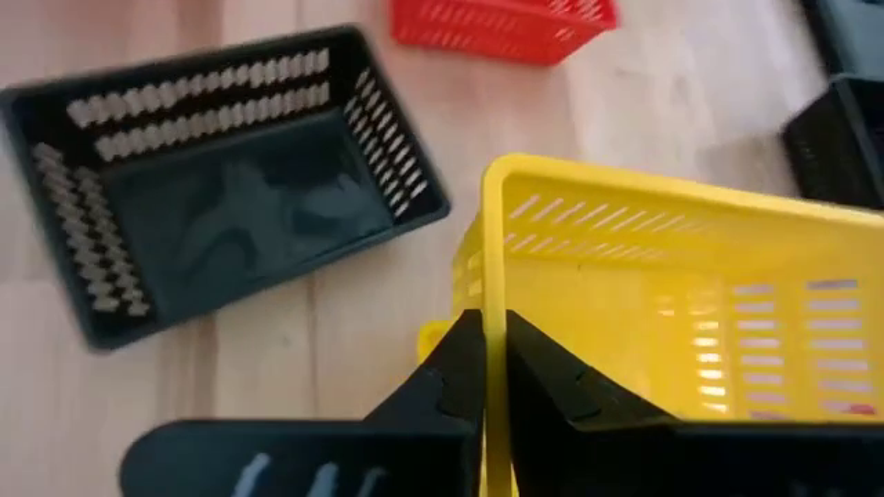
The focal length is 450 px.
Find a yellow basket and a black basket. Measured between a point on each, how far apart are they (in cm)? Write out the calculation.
Yellow basket: at (705, 285), depth ≈ 19.0 cm
Black basket: at (225, 166), depth ≈ 23.9 cm
Gap in the image plane ≈ 23.6 cm
Depth gap = 23.9 − 19.0 = 4.9 cm
Straight-line distance = √(gap in the image plane² + depth gap²) = √(23.6² + 4.9²) = 24.1 cm
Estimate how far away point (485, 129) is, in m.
0.297
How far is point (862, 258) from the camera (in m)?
0.154
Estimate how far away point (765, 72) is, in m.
0.405
